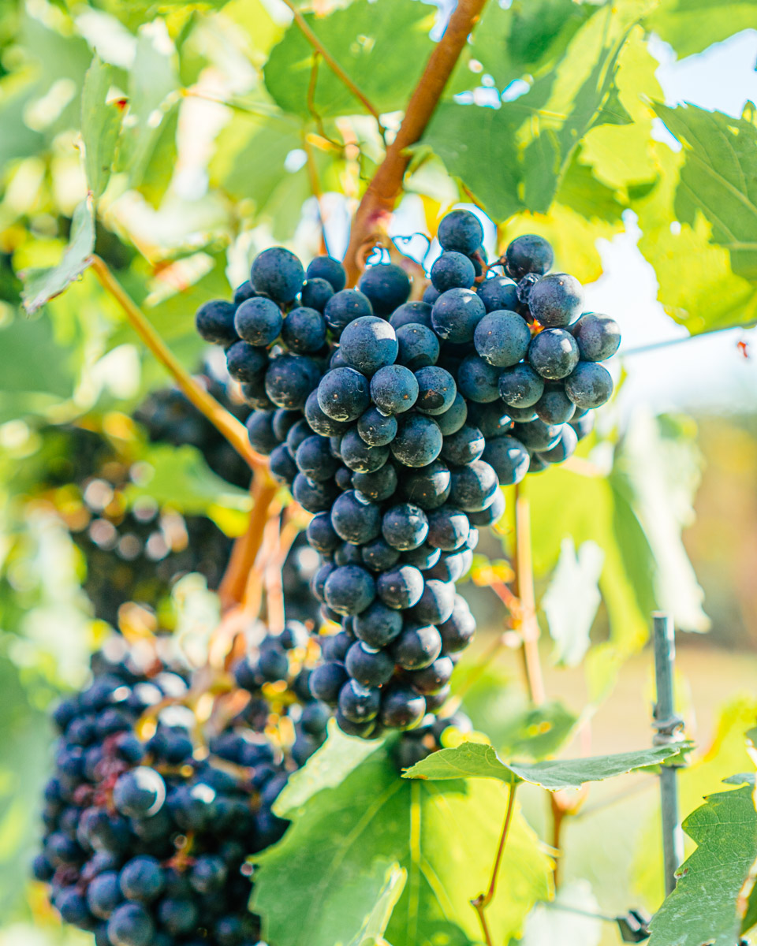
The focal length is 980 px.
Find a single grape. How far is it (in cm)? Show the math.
Location: (557, 299)
Edge pixels: (535, 318), (578, 282)
Span in pixels = √((578 − 535)² + (318 − 282)²) = 56 px
Physical span ≈ 1.7 cm
Depth = focal length × physical span ÷ span in pixels = 980 × 1.7 ÷ 56 = 29.8 cm
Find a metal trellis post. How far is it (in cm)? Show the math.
Location: (666, 736)
Edge pixels: (663, 614), (672, 889)
Span in pixels = √((672 − 663)² + (889 − 614)²) = 275 px
Physical span ≈ 9.3 cm
Depth = focal length × physical span ÷ span in pixels = 980 × 9.3 ÷ 275 = 33.1 cm
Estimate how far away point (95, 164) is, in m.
0.33
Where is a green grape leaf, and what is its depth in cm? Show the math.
Location: (533, 771)
Edge pixels: (404, 772), (676, 754)
Span in pixels = √((676 − 404)² + (772 − 754)²) = 273 px
Physical span ≈ 8.3 cm
Depth = focal length × physical span ÷ span in pixels = 980 × 8.3 ÷ 273 = 29.8 cm
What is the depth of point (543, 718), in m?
0.41
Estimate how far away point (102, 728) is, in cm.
40.9
